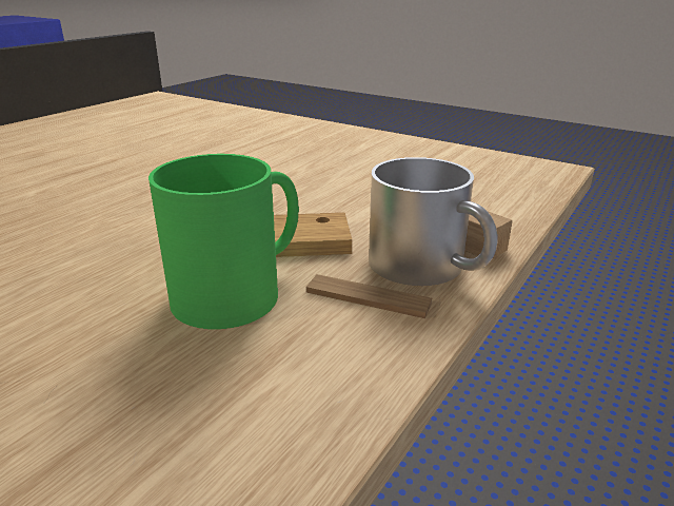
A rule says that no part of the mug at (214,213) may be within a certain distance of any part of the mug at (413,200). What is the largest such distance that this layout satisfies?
about 6 cm
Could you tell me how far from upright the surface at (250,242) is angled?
about 0°
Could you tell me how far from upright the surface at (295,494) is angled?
about 90°
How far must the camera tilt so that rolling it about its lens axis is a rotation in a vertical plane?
about 28°
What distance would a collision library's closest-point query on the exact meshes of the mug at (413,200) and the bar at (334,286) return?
about 2 cm
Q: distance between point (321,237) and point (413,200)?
about 11 cm
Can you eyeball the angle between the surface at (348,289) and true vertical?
about 90°
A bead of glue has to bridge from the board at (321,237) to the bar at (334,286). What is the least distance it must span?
about 4 cm
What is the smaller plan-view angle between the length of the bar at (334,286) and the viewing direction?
about 68°
